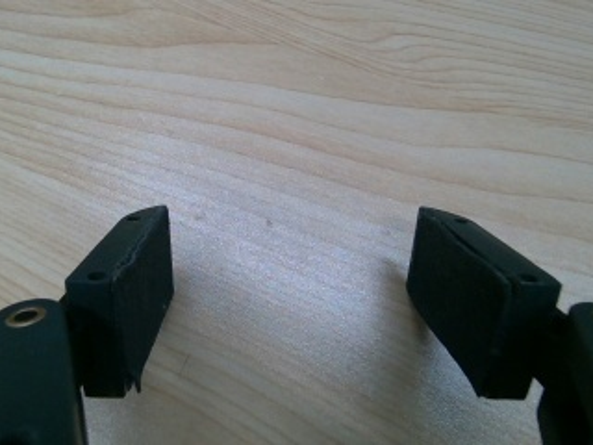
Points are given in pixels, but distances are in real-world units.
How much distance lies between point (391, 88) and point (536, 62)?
58 millimetres

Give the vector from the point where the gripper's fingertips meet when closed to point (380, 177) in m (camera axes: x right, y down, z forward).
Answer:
(0.027, -0.020, 0.013)

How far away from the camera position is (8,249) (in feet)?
0.340

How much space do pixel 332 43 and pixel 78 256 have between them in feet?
0.386

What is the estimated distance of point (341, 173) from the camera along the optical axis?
12.5 centimetres

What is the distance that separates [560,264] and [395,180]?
4.9 cm

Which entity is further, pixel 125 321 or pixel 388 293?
pixel 388 293

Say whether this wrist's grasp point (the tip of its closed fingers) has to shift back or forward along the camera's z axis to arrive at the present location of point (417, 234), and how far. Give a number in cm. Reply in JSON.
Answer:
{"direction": "back", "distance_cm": 2.2}

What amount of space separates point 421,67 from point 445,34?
23 millimetres

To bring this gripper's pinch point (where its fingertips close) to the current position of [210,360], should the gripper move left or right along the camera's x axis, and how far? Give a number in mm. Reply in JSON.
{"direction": "left", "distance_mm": 19}

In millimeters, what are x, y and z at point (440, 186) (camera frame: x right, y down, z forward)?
(43, -11, 126)

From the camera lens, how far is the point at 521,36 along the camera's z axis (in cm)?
16.5

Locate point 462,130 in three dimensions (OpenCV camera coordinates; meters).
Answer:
(0.054, -0.030, 0.138)

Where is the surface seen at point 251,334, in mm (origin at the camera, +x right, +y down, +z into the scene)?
(-11, 28, 99)

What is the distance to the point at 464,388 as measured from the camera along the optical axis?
3.84 inches

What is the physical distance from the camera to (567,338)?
64mm

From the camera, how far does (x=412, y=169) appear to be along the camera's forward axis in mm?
128

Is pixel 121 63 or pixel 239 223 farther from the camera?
pixel 121 63

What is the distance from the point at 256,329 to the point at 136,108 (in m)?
0.085

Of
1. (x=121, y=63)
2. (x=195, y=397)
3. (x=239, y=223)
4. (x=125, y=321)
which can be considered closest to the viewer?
(x=125, y=321)

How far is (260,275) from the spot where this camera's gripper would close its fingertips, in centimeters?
1.2

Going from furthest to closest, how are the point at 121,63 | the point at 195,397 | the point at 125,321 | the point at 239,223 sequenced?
the point at 121,63
the point at 239,223
the point at 195,397
the point at 125,321

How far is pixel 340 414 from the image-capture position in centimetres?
9.2

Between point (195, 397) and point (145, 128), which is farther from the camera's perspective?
point (145, 128)

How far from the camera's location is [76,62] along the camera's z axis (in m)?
0.140

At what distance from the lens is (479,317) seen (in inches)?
2.84

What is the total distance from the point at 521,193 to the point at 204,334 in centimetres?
10.1
